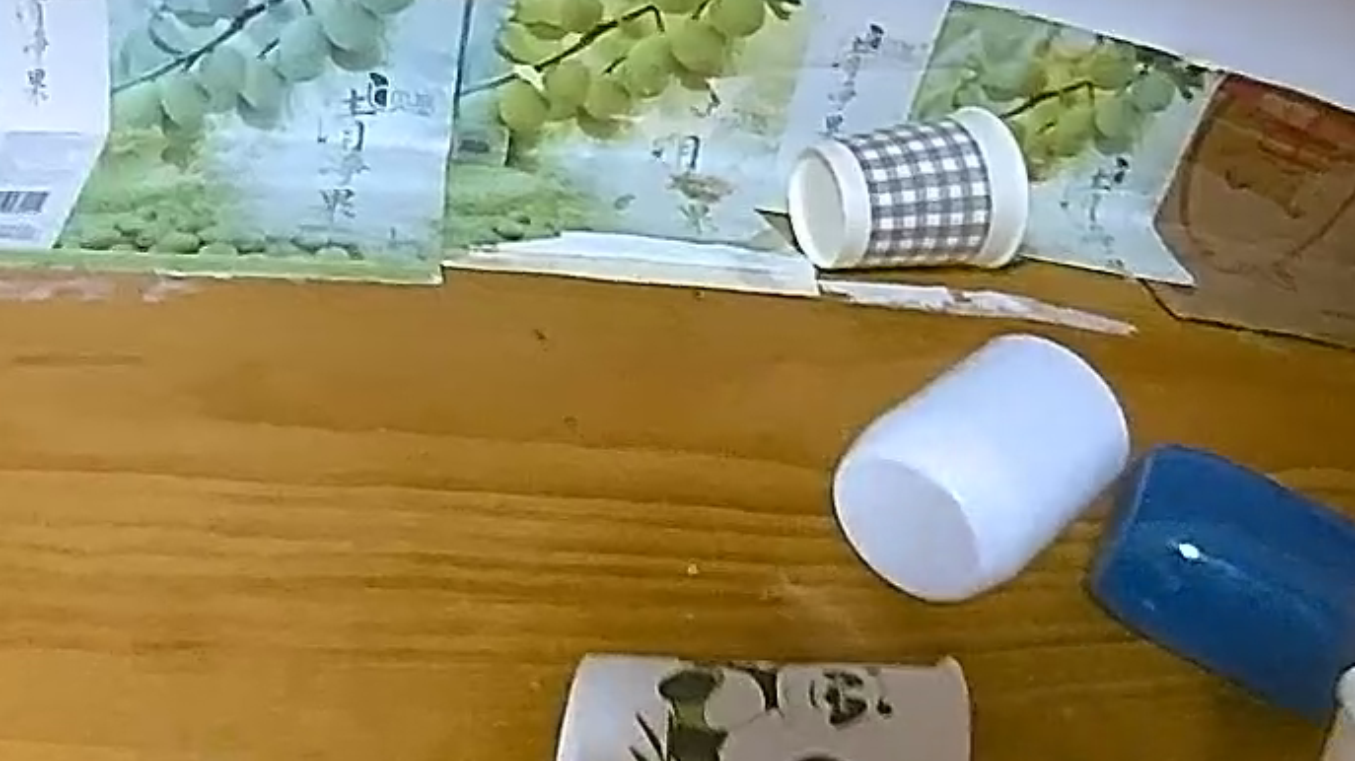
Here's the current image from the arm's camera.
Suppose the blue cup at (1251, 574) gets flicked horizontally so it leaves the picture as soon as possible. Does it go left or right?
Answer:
right
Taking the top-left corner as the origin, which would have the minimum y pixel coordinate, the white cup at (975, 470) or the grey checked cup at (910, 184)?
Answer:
the grey checked cup
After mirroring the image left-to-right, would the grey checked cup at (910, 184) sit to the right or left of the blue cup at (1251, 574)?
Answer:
right
